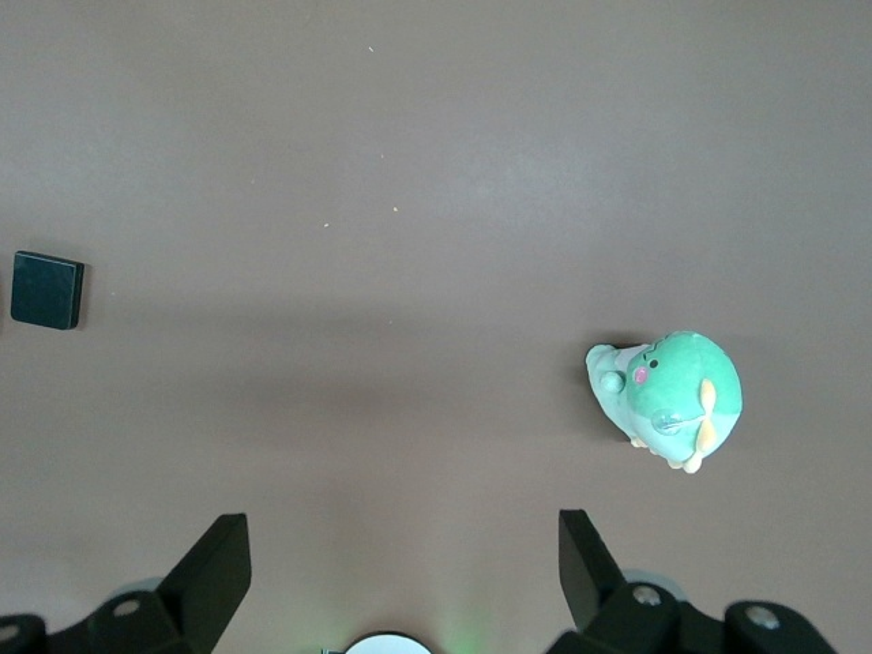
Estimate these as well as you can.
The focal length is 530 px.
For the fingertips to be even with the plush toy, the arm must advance 12.2 inches.
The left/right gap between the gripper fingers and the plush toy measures 8.8 inches right.
